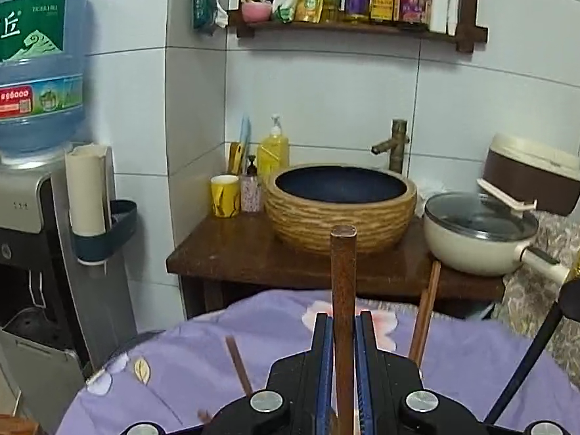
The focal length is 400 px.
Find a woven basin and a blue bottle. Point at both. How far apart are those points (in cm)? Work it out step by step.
Woven basin: at (343, 206), depth ≈ 86.2 cm
Blue bottle: at (35, 68), depth ≈ 58.1 cm
Gap in the image plane ≈ 66.9 cm
Depth gap = 86.2 - 58.1 = 28.1 cm
Straight-line distance = √(gap in the image plane² + depth gap²) = √(66.9² + 28.1²) = 72.6 cm
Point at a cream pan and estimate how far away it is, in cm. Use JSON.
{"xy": [478, 238], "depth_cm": 82.6}
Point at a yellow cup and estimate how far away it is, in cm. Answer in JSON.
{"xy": [225, 196], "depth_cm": 112.4}
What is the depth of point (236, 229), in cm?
107.0
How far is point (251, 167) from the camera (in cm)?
114.7
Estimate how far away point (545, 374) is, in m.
0.554
